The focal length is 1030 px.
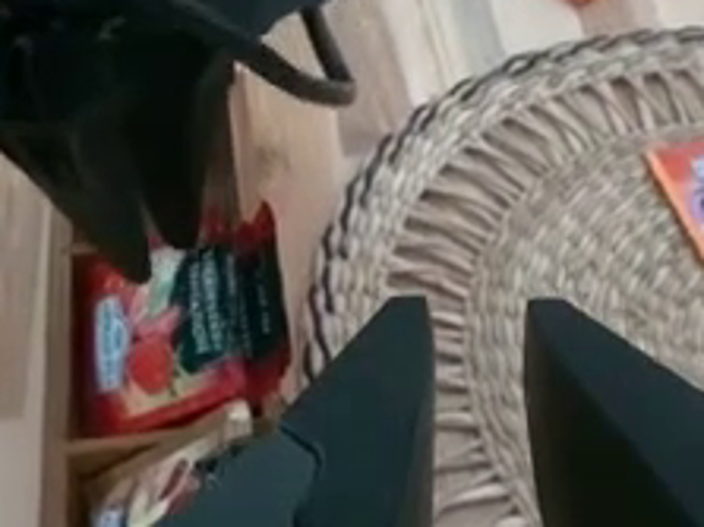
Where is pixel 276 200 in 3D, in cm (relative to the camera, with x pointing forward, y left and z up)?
(45.2, 3.3, 2.8)

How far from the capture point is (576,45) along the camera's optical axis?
19.81 inches

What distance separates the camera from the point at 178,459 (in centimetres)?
32.4

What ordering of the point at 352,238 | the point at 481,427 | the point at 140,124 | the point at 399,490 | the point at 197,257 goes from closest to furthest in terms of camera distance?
the point at 399,490
the point at 140,124
the point at 197,257
the point at 481,427
the point at 352,238

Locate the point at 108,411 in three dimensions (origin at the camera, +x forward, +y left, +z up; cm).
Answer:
(34.7, 8.0, -4.8)

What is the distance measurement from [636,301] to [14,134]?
255 mm

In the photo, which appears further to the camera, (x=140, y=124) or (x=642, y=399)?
(x=140, y=124)

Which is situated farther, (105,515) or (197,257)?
(197,257)

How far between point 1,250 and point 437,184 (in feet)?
0.612

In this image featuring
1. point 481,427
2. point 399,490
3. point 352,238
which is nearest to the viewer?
point 399,490

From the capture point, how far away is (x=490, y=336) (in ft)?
1.352

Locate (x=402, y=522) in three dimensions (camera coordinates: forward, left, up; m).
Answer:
(0.069, -0.003, -0.017)

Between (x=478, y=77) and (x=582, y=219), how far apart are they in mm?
92

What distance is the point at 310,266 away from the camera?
0.432 meters

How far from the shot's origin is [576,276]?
428 millimetres

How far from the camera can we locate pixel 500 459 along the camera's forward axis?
15.12 inches

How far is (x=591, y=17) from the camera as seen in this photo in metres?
0.519

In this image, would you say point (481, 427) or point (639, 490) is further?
point (481, 427)

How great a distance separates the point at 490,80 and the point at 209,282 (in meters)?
0.203

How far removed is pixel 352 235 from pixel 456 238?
4.4 cm

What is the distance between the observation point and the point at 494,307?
420 mm

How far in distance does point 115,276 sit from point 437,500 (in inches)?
5.50

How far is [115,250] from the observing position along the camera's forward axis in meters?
0.315
